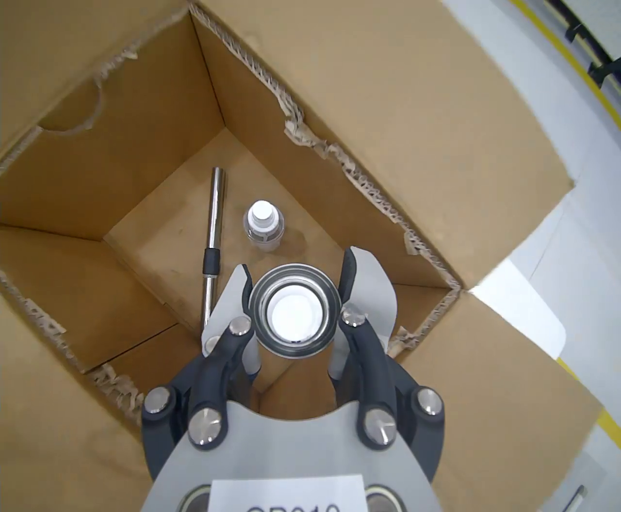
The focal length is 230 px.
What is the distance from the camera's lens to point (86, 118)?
16.4cm

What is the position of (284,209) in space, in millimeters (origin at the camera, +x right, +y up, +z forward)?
(-25, 56, 307)

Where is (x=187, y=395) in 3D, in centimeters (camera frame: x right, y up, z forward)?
(-3.8, -4.6, 7.5)

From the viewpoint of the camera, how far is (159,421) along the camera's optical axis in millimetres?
65

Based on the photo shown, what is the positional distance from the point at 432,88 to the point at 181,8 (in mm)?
186

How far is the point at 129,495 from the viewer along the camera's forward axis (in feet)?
0.42

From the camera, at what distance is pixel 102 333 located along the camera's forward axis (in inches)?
7.10

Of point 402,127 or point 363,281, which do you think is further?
point 402,127

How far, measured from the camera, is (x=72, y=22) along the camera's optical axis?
0.12 m

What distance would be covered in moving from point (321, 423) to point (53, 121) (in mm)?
241

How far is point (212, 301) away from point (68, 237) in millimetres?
164

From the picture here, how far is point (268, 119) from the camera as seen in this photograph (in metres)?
0.20

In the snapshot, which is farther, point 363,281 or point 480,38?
point 480,38

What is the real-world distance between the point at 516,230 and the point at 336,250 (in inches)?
7.34

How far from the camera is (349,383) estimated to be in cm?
8.1

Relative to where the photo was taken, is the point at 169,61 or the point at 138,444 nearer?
the point at 138,444

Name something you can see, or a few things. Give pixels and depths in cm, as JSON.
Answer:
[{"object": "spray can", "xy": [293, 318], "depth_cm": 9.3}]

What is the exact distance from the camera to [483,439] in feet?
0.46
